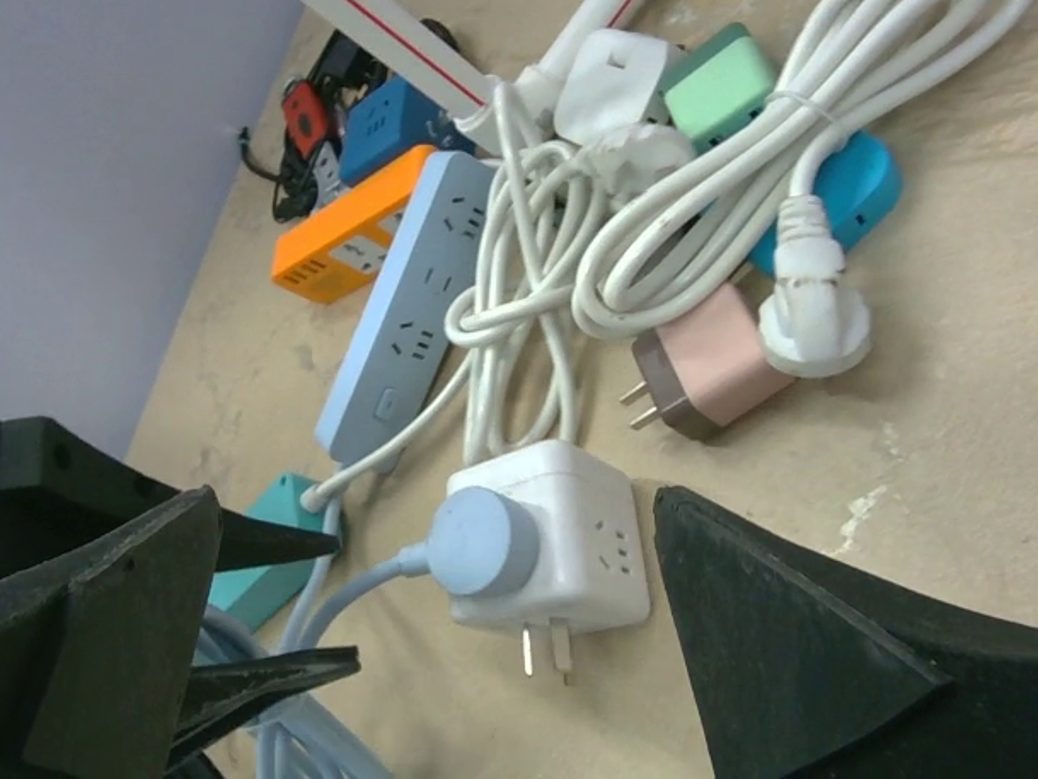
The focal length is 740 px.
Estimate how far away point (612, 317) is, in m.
0.27
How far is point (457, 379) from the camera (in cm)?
37.3
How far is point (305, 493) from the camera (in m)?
0.41
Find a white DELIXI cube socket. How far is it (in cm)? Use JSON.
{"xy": [585, 590], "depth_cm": 24.6}
